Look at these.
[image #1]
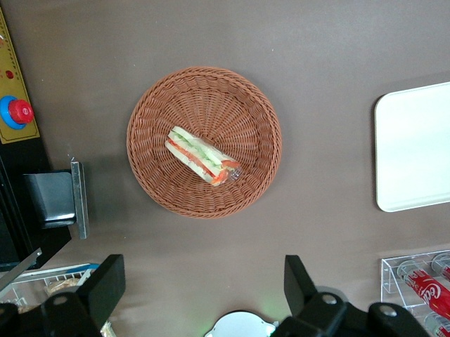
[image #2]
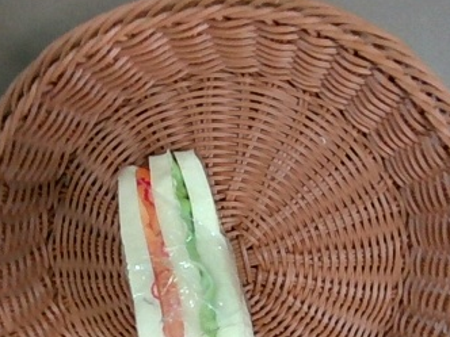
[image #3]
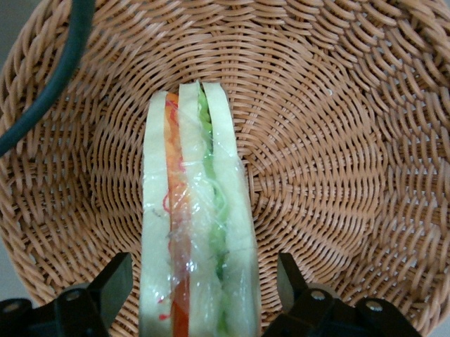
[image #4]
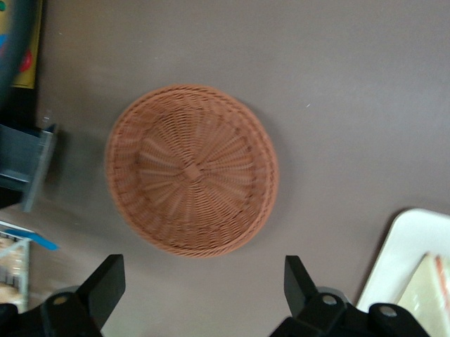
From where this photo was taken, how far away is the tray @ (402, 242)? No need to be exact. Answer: 46 cm
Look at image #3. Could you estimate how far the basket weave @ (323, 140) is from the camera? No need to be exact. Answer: 18 cm
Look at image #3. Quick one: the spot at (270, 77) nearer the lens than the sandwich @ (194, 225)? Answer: No
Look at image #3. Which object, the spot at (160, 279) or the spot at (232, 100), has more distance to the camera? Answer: The spot at (232, 100)
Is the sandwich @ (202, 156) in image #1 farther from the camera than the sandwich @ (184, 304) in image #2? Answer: Yes
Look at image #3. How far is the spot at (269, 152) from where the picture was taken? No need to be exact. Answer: 19 cm
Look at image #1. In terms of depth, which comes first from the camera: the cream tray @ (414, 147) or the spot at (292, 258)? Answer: The spot at (292, 258)
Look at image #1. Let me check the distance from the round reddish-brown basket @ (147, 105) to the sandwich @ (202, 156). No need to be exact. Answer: 14 cm
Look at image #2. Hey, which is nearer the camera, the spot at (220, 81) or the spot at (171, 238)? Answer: The spot at (171, 238)
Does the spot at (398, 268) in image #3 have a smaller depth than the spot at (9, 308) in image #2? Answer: Yes
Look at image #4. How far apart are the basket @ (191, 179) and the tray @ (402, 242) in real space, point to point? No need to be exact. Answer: 38 cm
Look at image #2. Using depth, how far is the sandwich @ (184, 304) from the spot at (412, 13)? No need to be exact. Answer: 20 cm
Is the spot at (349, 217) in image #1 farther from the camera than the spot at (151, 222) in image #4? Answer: Yes
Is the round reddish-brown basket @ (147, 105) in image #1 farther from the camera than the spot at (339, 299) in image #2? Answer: Yes
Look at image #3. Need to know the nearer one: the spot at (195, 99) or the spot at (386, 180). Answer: The spot at (195, 99)
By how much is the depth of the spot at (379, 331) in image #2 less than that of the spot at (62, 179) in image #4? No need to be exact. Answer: 24 cm
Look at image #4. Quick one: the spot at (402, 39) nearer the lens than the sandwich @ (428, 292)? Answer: Yes
